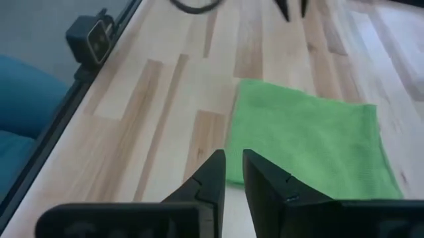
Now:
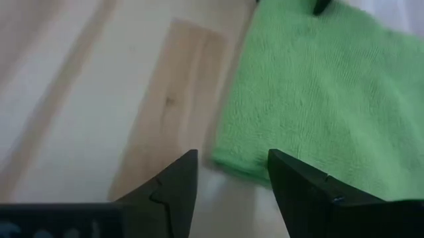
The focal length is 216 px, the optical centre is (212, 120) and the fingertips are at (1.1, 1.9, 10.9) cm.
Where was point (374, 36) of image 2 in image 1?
[302, 101]
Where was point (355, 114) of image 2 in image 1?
[296, 149]
